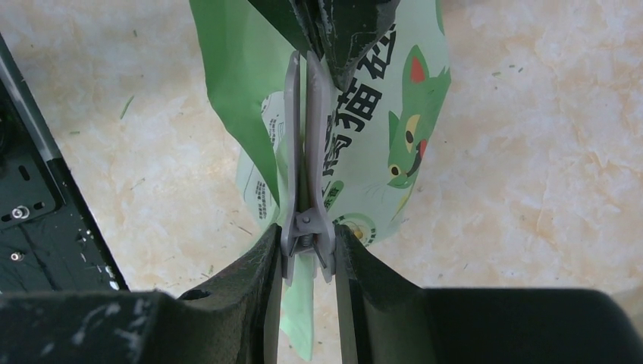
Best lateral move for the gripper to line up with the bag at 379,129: right.
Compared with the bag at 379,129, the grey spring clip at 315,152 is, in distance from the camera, closer.
